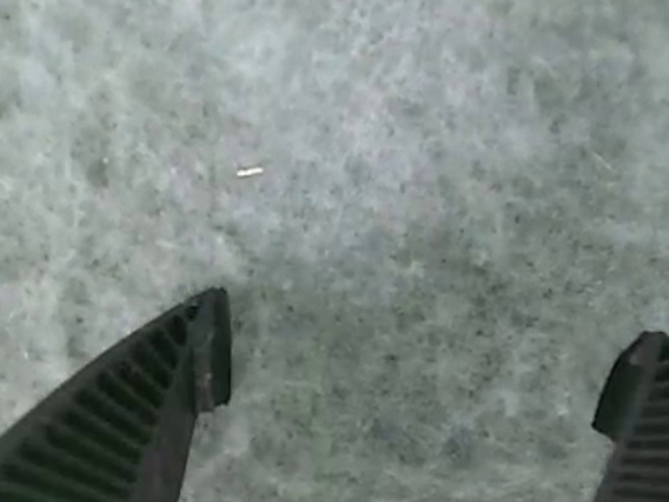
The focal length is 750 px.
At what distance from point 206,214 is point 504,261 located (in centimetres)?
5.3

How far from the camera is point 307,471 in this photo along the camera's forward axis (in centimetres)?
13.1

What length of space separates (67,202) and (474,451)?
0.268 ft

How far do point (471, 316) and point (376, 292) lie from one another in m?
0.018

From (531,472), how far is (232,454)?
0.177 ft

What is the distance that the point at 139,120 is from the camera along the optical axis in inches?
4.58

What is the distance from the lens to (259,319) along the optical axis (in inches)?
4.93

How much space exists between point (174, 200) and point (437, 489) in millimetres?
68

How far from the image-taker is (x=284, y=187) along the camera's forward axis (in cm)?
12.3

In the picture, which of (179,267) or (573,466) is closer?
(179,267)

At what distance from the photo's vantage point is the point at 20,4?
11.0 cm

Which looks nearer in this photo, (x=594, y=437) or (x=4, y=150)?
(x=4, y=150)

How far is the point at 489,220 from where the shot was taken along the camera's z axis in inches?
5.21

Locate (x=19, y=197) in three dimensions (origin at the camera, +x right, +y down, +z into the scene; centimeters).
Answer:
(-4.9, -0.8, 11.4)

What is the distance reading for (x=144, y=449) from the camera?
91 mm

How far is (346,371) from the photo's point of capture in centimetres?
13.0

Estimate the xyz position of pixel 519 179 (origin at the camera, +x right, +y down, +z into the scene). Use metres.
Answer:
(0.032, -0.013, 0.132)

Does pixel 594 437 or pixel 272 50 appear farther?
pixel 594 437

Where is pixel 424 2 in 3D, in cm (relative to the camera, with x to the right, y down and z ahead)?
(1.5, -4.2, 12.4)

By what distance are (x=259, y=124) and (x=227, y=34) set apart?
0.050 ft

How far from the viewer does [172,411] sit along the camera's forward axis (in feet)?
0.329
